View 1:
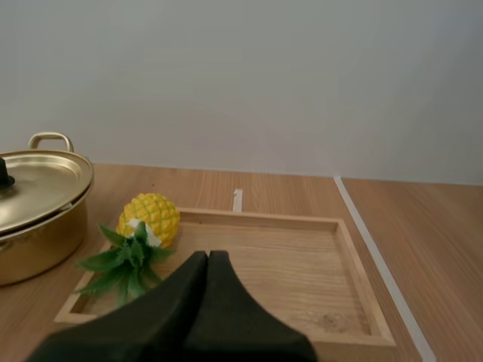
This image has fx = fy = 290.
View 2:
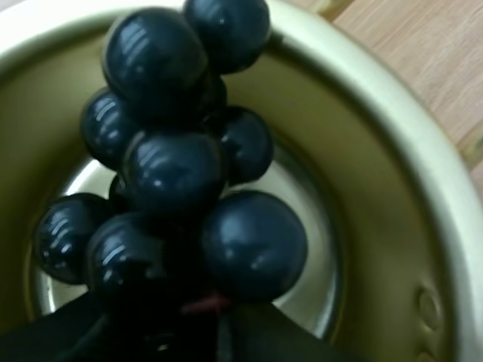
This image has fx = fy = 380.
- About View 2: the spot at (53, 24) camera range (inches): 4.1
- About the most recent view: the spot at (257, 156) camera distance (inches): 4.0
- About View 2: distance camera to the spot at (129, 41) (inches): 2.9
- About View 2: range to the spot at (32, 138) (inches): 5.2
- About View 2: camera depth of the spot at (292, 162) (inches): 5.9
